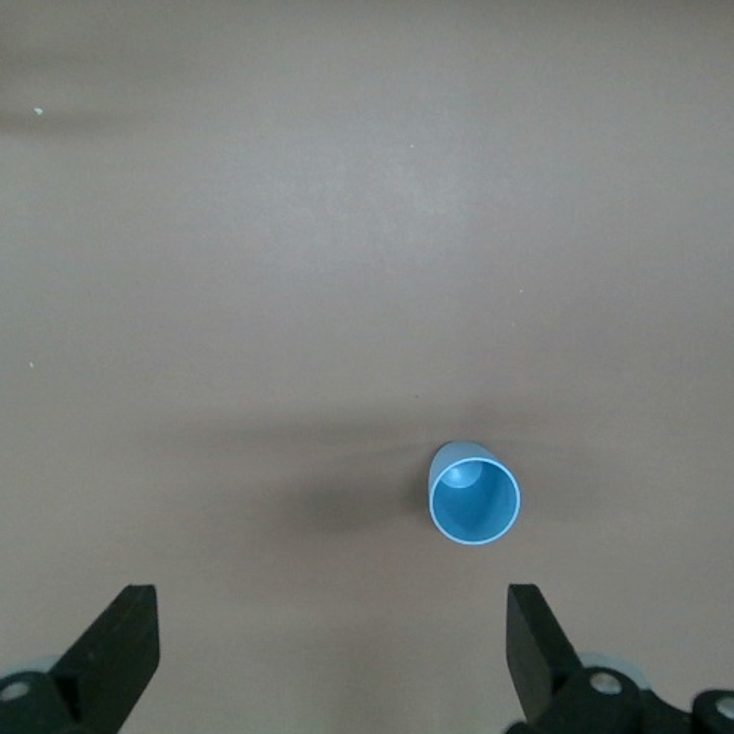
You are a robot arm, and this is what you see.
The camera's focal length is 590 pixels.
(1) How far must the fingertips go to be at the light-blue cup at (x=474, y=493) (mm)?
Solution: 448
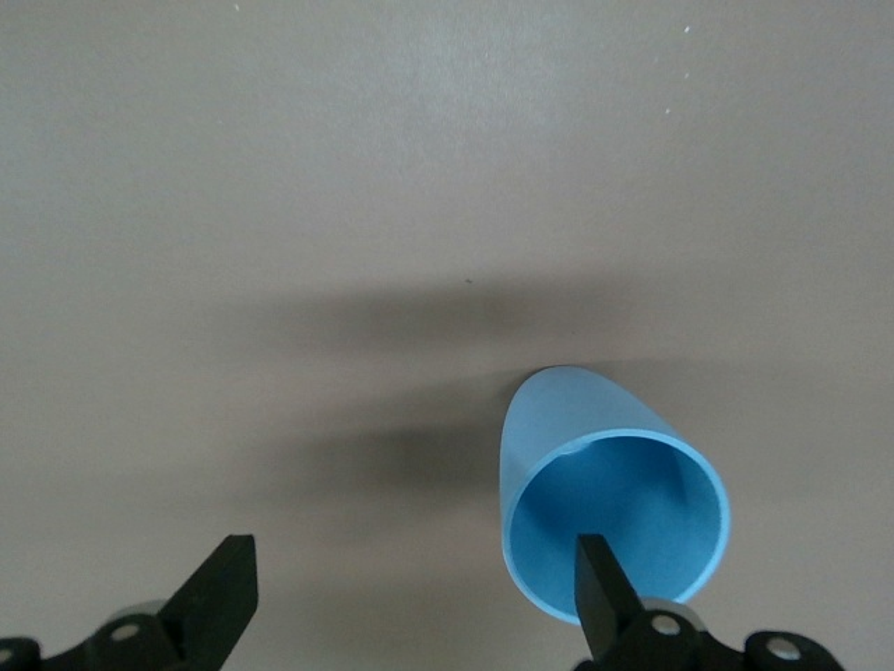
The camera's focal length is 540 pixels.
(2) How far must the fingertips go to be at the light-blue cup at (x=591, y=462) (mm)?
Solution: 134
